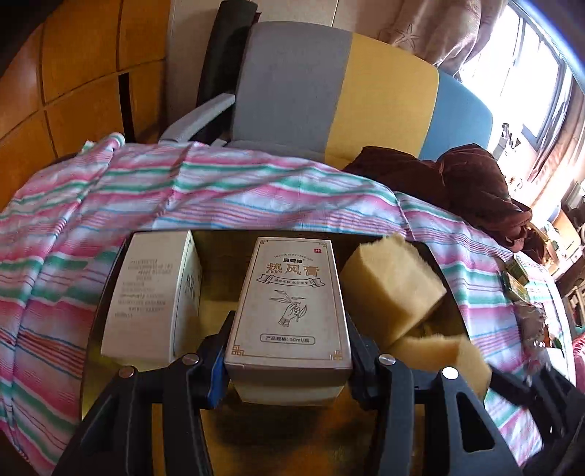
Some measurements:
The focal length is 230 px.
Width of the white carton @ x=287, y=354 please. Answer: Roughly 50 mm
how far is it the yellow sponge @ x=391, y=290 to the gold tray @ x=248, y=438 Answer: Roughly 141 mm
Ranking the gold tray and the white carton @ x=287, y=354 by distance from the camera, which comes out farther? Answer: The gold tray
